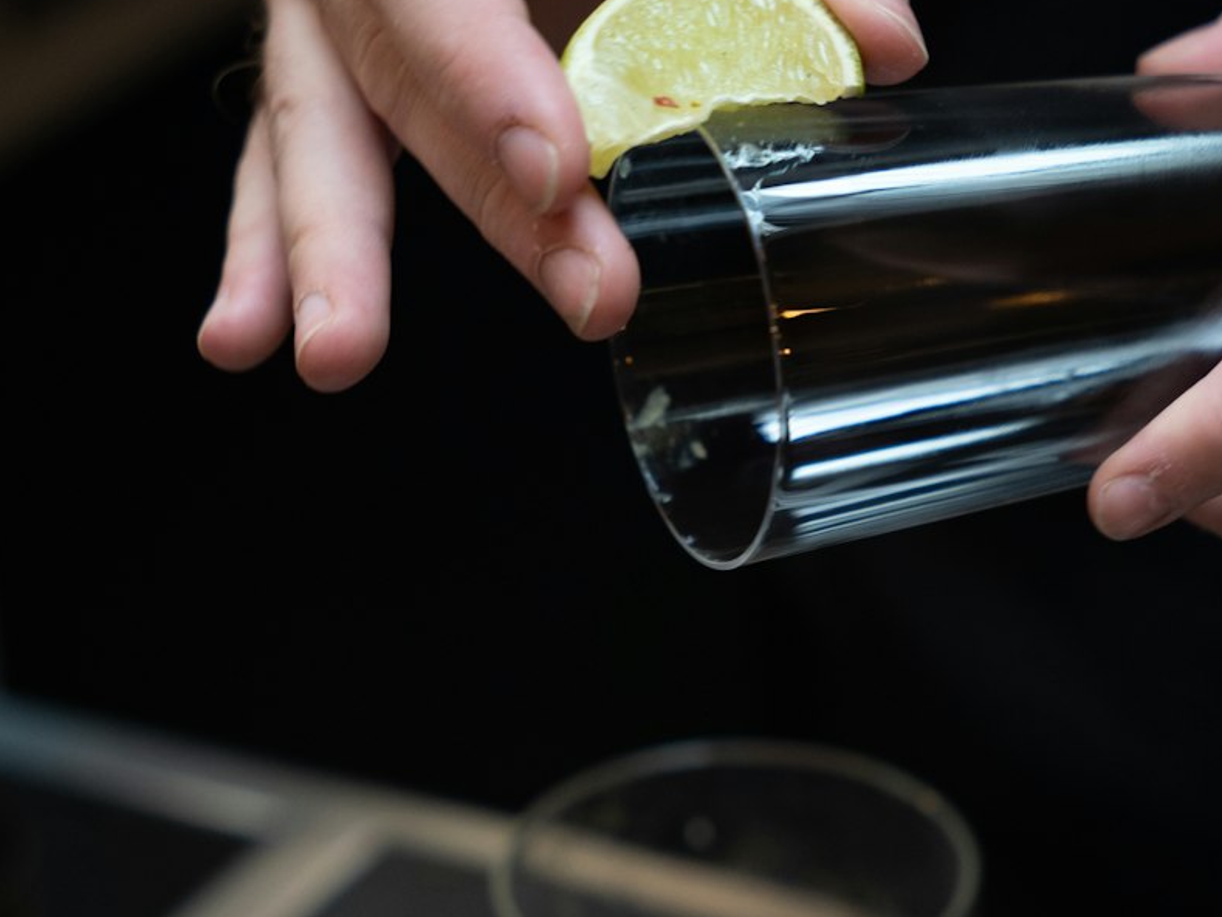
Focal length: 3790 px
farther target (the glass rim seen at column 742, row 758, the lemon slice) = glass rim
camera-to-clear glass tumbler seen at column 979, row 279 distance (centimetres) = 55.8
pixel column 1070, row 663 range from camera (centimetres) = 95.6
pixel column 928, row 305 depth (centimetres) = 55.2
